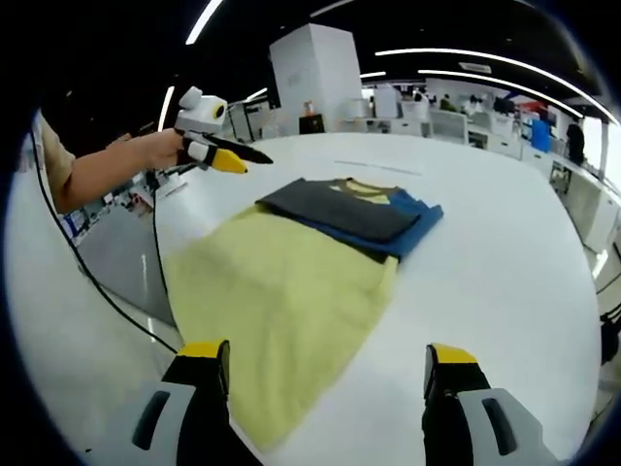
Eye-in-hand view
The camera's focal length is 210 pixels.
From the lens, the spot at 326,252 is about 265mm away.
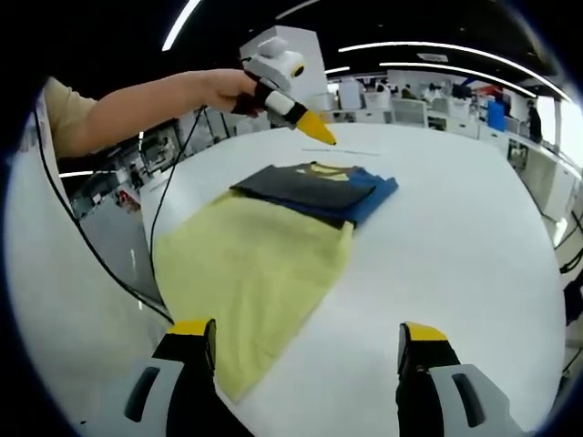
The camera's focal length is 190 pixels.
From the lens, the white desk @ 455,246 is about 176mm away.
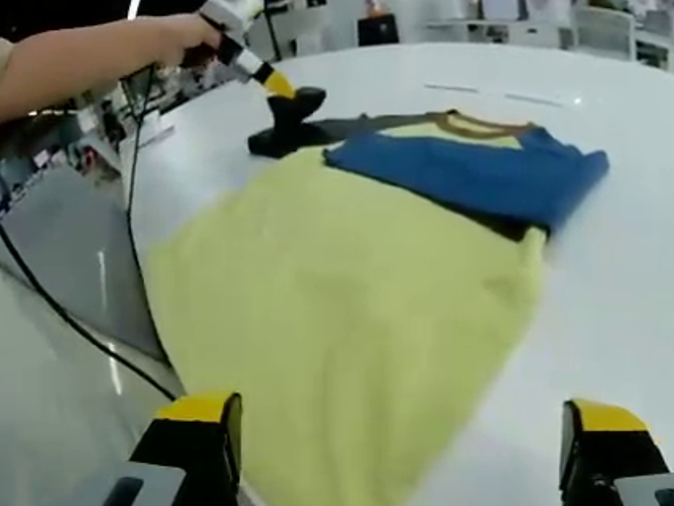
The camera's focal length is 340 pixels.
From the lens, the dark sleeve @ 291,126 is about 466mm away.
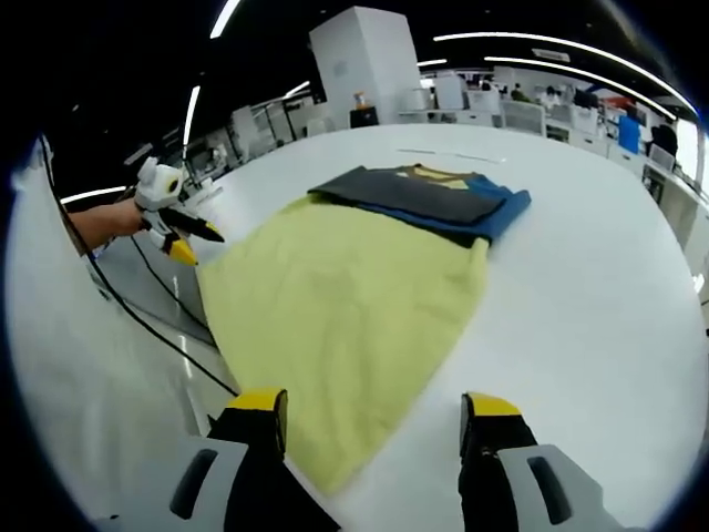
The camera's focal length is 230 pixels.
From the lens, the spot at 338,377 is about 145mm away.
